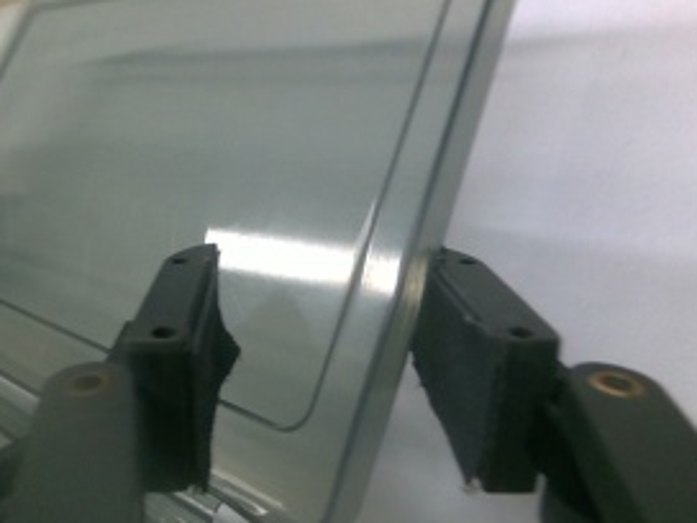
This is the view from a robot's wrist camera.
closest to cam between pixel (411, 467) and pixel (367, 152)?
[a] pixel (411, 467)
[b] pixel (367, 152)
a
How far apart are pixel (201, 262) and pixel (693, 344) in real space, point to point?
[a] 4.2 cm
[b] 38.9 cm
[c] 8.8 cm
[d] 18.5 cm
c
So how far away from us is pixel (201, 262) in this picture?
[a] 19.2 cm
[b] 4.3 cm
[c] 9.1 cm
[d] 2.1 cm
c
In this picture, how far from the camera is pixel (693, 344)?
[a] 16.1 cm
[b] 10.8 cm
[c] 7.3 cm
b
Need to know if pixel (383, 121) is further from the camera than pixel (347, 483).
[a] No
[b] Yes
b
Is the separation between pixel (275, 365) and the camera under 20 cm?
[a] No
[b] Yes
b
